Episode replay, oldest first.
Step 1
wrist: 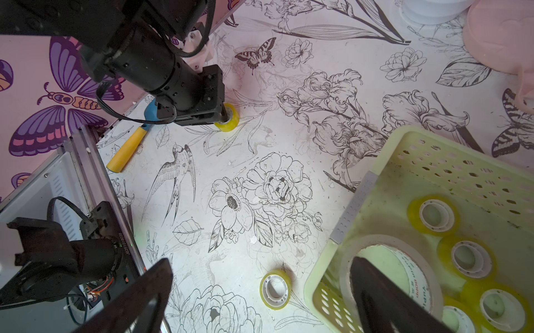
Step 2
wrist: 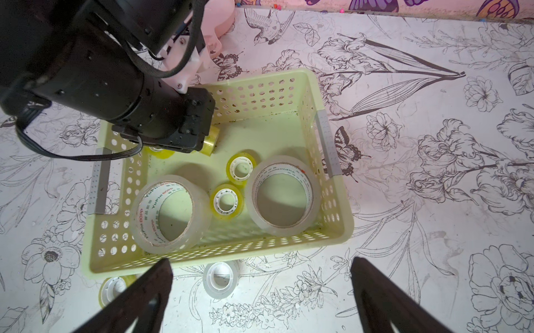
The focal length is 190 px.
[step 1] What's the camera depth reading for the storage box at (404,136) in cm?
20.8
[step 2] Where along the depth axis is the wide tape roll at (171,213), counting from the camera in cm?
29.2
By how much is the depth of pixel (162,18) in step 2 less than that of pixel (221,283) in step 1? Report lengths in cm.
15.8
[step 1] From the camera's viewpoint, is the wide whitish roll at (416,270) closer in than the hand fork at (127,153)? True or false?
True.
